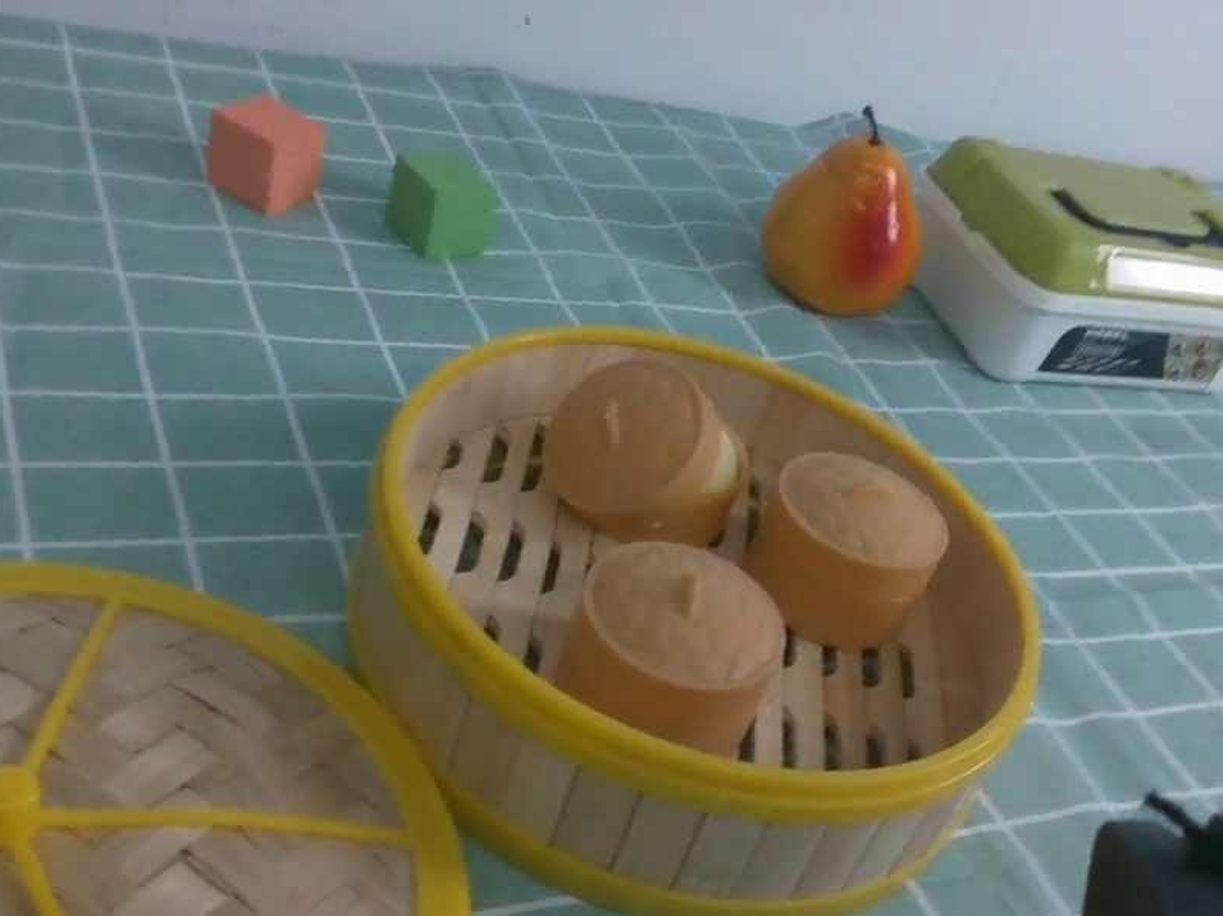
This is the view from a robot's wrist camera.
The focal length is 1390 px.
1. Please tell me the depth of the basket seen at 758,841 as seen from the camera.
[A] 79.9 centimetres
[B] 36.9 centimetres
B
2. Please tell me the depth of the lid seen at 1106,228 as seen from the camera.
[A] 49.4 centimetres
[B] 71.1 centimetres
B
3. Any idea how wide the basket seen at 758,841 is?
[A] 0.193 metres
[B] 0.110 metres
A
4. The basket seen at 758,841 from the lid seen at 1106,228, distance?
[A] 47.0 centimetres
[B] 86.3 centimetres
A
